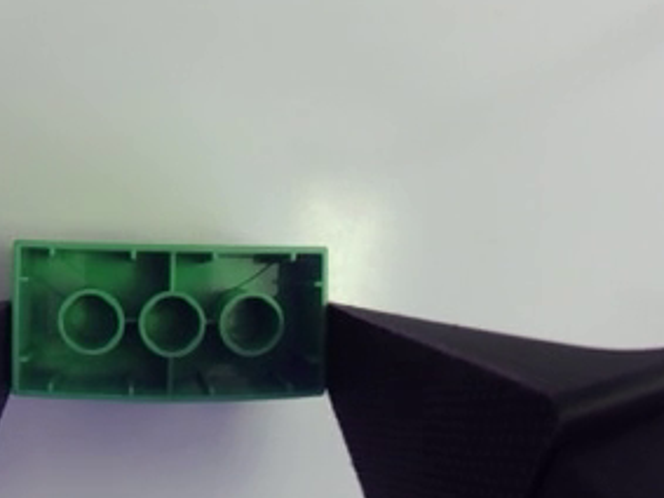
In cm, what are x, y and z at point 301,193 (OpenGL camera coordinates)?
(-0.8, 1.4, -14.1)

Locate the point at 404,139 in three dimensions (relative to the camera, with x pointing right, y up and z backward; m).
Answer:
(0.022, 0.031, -0.155)

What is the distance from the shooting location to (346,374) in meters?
0.104

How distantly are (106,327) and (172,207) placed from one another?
0.129ft

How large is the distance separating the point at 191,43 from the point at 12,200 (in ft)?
0.204

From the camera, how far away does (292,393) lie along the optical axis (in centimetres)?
10.7

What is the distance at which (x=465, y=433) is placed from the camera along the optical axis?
0.228ft

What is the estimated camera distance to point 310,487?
0.461ft

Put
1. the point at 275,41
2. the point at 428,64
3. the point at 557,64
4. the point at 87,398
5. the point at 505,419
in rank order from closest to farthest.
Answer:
the point at 505,419
the point at 87,398
the point at 275,41
the point at 428,64
the point at 557,64

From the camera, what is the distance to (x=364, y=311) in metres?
0.107

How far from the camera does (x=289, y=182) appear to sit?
5.50 inches

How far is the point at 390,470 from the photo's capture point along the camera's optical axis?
0.088m

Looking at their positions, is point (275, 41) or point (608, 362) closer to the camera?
point (608, 362)

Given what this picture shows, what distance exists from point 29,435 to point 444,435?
0.321 ft

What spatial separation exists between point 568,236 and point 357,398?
0.121 metres

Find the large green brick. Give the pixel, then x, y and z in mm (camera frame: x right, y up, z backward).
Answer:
[167, 325], at (-32, -16, -102)

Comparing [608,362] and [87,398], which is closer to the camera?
[608,362]

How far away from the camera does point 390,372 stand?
0.292 ft
